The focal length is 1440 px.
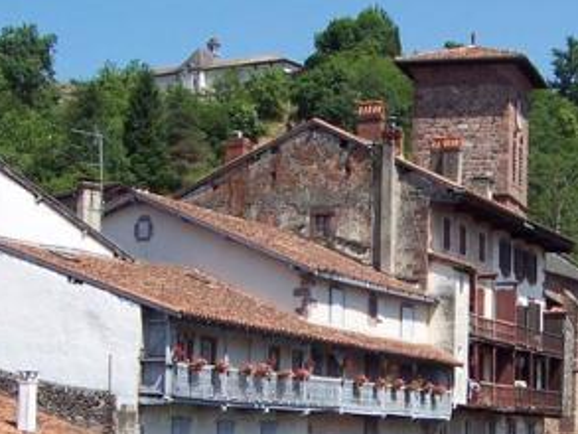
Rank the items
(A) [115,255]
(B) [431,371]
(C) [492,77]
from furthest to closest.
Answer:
(C) [492,77] > (B) [431,371] > (A) [115,255]

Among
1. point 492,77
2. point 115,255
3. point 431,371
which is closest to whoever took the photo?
point 115,255

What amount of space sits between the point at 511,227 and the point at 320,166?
9223 millimetres

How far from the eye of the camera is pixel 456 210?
4960cm

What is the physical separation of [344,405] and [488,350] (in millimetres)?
12915

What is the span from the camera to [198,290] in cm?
3720

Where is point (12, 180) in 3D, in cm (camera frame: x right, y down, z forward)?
(-657, -84, 3534)

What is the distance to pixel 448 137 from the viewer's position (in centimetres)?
6166

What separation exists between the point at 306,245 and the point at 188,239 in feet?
15.4

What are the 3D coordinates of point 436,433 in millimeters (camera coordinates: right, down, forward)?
(4862, 7102, 47033)

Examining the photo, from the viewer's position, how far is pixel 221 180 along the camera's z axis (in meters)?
50.7

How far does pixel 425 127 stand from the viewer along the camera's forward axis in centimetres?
6318

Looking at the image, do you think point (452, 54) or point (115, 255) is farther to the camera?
point (452, 54)

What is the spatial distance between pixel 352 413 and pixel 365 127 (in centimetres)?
1530

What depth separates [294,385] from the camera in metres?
37.1

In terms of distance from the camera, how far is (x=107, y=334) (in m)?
32.5

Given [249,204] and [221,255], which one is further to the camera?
[249,204]

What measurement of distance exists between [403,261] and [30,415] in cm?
2050

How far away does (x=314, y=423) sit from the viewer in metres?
39.7

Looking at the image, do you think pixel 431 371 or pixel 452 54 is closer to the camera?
pixel 431 371

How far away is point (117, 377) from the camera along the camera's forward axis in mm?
32308

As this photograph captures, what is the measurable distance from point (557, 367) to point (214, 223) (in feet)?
71.6

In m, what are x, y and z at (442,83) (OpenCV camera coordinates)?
(6.74, -5.81, 63.40)
